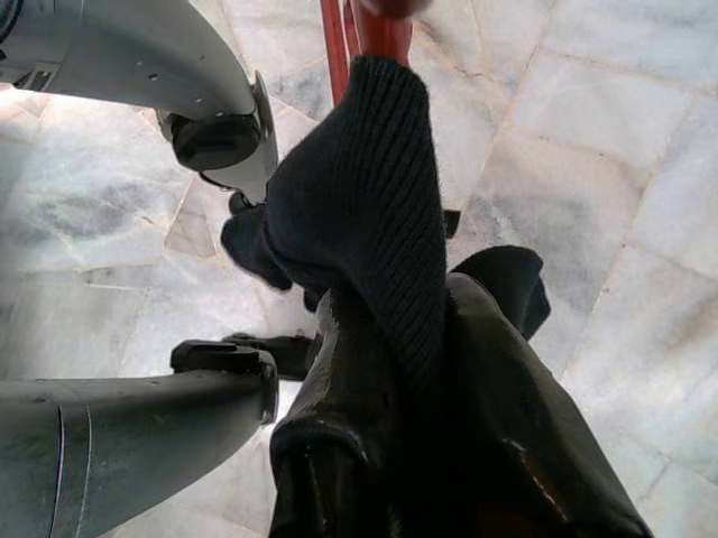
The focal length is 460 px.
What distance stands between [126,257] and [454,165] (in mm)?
597

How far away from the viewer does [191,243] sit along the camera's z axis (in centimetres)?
79.0

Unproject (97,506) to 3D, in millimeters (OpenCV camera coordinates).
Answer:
(-134, 123, 229)

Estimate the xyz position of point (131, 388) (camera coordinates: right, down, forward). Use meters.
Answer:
(-0.142, 0.077, 0.280)

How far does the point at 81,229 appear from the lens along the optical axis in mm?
818

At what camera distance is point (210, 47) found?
1.024 feet

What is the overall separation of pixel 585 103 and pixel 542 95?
0.230 feet

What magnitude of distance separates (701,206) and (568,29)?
0.363 metres

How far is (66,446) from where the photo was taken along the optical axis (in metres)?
0.216

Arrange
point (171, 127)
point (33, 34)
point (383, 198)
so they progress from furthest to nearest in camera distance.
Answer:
point (171, 127) → point (33, 34) → point (383, 198)

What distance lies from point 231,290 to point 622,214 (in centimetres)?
65.6

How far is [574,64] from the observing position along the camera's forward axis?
0.753m

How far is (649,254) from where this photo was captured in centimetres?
71.8

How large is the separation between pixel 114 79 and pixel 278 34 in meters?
0.612

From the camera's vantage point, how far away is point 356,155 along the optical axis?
0.063m

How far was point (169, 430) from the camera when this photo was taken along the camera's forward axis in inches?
11.17

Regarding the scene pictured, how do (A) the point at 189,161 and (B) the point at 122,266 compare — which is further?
(B) the point at 122,266

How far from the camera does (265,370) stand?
435 millimetres

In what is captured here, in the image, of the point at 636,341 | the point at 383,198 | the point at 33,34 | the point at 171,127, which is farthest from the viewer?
the point at 636,341

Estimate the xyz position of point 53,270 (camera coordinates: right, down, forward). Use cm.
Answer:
(-55.7, 1.2, 81.8)

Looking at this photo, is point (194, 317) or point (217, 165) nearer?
point (217, 165)

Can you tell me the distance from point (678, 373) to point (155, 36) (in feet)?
2.669

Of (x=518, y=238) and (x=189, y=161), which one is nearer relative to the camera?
(x=189, y=161)
